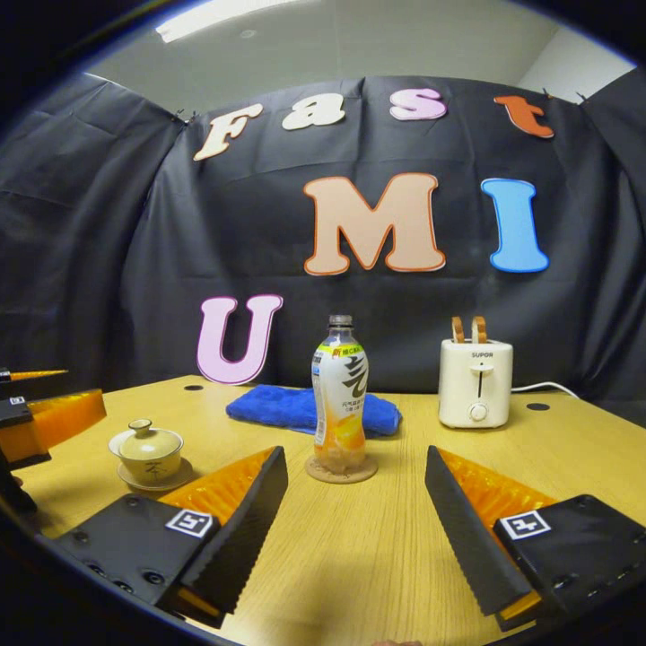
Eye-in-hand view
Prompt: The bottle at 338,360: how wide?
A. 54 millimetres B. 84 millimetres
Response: A.

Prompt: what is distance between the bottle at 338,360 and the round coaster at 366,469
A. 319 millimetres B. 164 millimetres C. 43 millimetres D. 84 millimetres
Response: B.

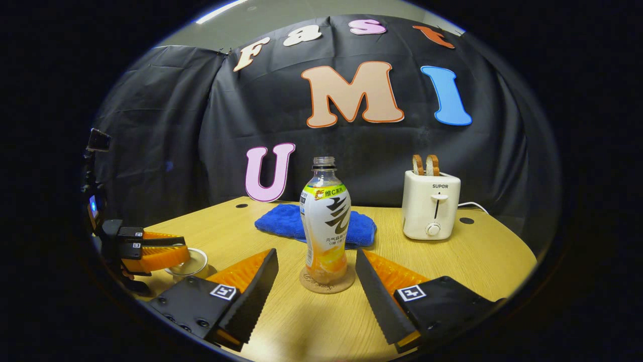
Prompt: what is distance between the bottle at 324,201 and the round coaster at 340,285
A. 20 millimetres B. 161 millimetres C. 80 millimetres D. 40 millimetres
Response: B.

